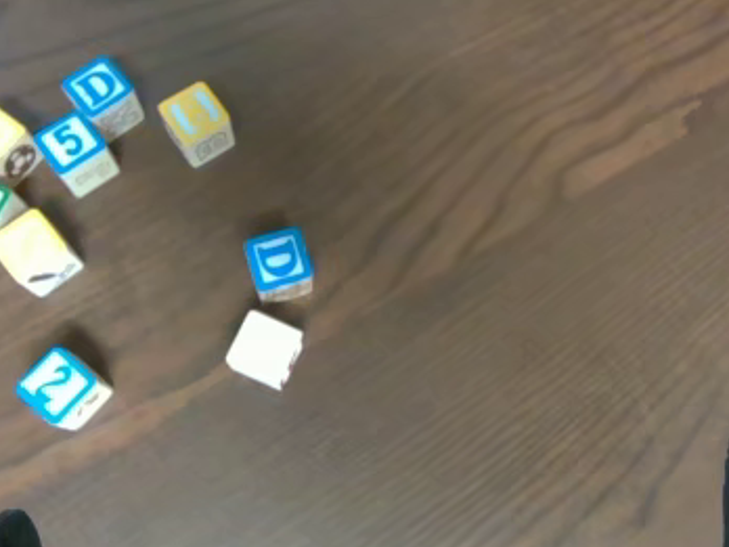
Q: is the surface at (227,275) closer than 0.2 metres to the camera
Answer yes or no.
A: No.
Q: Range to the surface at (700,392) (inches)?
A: 16 inches.
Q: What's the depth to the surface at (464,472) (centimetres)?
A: 37 centimetres.
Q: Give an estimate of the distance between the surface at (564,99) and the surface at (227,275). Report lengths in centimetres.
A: 25 centimetres.
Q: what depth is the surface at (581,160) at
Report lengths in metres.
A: 0.44 metres.
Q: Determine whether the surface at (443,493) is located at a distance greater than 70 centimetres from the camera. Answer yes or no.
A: No.
